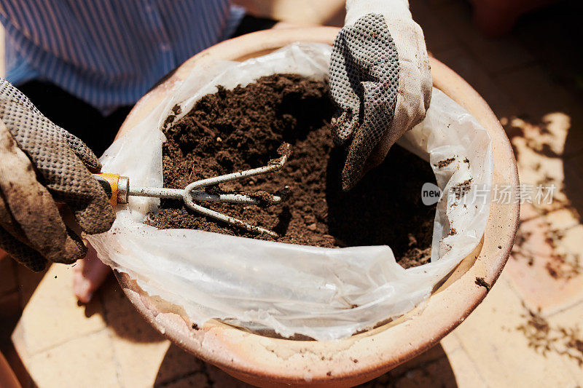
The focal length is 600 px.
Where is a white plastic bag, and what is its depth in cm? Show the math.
Pixel: (292, 267)
Edges: (88, 238), (487, 215)
Size in the image = √((487 - 88)² + (238 - 215)²) = 400 px
Physical size ≈ 34.6 cm
Distance from the camera = focal length × physical size / size in the image = 600 × 34.6 / 400 = 51.9 cm
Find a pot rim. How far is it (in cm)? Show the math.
Pixel: (366, 344)
Edges: (203, 359), (506, 137)
Size in the image = √((506 - 203)² + (359 - 137)²) = 376 px
Physical size ≈ 31.8 cm
Distance from the camera = focal length × physical size / size in the image = 600 × 31.8 / 376 = 50.7 cm
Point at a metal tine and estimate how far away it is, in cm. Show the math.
Pixel: (220, 197)
Edges: (130, 194), (280, 197)
Size in the image = √((280 - 130)² + (197 - 194)²) = 150 px
Physical size ≈ 14.4 cm
Distance from the camera = focal length × physical size / size in the image = 600 × 14.4 / 150 = 57.6 cm
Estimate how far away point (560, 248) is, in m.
0.805
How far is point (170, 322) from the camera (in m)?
0.511
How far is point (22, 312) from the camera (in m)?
0.769
